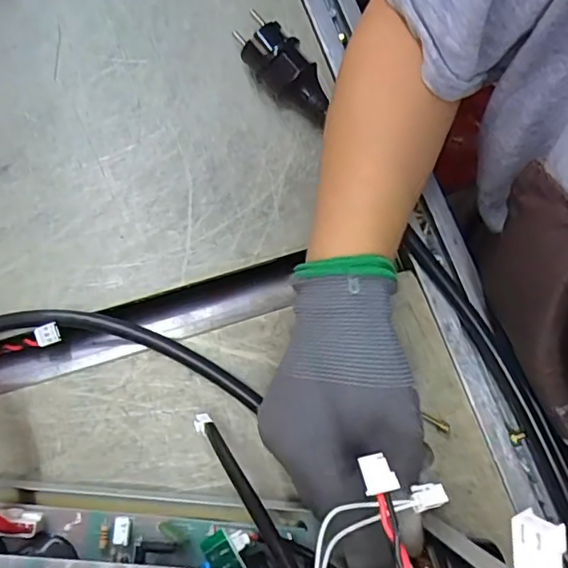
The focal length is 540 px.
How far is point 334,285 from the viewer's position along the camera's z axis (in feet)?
0.920

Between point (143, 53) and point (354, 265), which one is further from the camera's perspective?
point (143, 53)

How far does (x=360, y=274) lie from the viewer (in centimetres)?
27.8

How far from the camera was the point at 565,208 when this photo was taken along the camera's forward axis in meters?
0.261

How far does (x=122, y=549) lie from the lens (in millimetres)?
280

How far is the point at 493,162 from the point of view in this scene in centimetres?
35.2

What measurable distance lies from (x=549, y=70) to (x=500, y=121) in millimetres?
45

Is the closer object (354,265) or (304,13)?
(354,265)

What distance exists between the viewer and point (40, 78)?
372 mm

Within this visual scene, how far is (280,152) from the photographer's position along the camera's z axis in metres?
0.385

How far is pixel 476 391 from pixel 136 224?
248 millimetres

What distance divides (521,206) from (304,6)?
244mm

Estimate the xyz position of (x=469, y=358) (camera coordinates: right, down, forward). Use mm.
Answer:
(119, 47, 371)

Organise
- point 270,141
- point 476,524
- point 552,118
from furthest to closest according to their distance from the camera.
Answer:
point 270,141 > point 476,524 > point 552,118

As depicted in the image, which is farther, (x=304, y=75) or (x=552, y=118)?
(x=304, y=75)

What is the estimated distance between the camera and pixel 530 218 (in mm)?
283

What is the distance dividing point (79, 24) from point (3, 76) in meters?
0.070

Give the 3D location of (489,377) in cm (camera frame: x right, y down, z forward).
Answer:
(13.2, 6.0, 37.7)

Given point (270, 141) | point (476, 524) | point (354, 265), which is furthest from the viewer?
point (270, 141)

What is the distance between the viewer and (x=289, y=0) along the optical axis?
41.1cm

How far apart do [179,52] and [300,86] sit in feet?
0.334

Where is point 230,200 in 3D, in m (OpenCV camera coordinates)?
(-0.038, -0.059, 0.373)

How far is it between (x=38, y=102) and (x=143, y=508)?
0.284 meters
